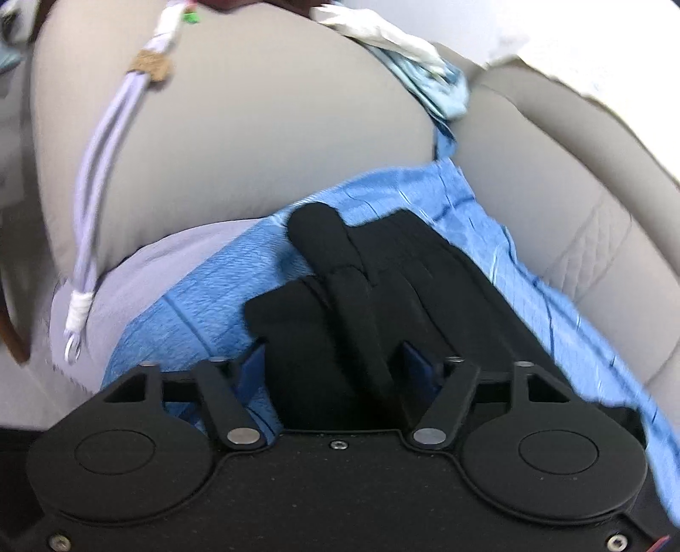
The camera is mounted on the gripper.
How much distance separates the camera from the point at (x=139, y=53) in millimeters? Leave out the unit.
128
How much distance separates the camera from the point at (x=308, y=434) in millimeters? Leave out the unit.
63
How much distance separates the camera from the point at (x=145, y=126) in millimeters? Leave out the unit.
148
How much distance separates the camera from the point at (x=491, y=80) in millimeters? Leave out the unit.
532
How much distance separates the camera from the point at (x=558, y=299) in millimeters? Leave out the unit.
444
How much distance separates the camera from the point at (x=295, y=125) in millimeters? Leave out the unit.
258
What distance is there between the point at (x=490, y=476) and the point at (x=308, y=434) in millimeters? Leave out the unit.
39
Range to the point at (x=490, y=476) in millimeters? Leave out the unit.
46
